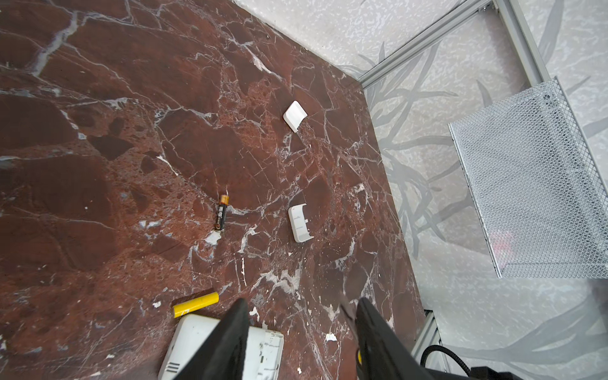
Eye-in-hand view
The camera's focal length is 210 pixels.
> If I'm looking through this camera, how far away is point (448, 190)?
60.9 centimetres
> If I'm looking through this camera, how far away is point (419, 331)?
56.6 centimetres
> If I'm looking through this camera, how far away is point (223, 16)?
35.1 centimetres
